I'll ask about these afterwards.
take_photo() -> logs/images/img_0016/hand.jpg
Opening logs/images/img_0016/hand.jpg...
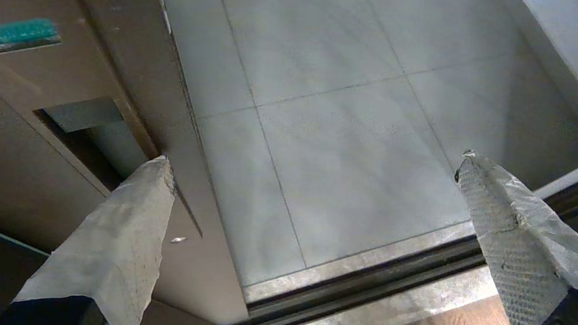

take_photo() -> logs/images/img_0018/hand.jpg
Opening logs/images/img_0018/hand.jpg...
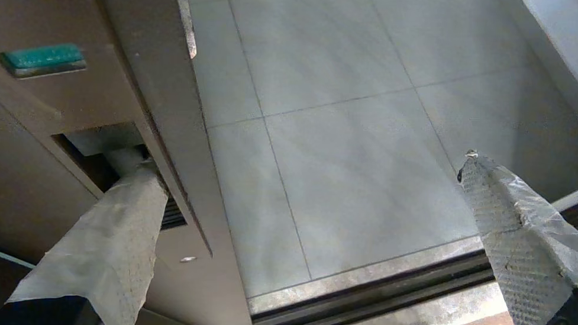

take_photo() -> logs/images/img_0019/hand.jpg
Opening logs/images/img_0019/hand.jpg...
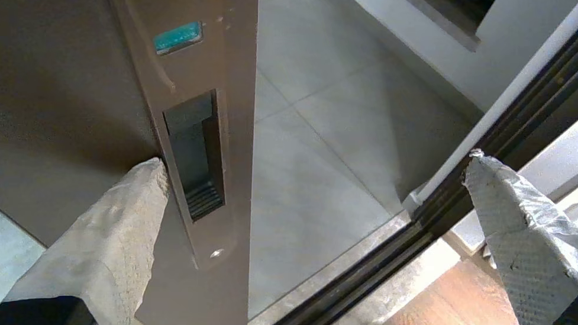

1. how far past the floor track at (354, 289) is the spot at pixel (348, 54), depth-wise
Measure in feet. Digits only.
1.6
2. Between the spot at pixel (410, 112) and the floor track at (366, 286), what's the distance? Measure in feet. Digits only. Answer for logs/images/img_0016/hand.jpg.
2.1
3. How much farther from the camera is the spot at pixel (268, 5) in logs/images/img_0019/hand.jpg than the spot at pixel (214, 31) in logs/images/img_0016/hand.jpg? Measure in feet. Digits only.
1.2
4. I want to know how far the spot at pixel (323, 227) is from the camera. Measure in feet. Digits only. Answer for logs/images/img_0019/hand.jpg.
4.4
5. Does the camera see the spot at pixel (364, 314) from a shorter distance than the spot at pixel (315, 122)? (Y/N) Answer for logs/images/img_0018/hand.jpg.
Y
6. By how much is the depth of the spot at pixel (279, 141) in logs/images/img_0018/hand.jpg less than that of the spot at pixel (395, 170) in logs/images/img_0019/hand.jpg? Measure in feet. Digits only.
0.7
